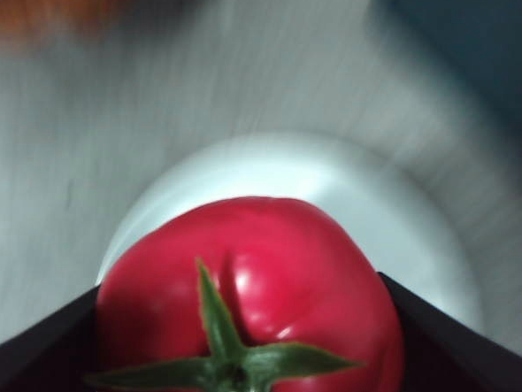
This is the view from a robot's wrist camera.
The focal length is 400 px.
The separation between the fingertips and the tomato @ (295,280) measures 3.8 centimeters.
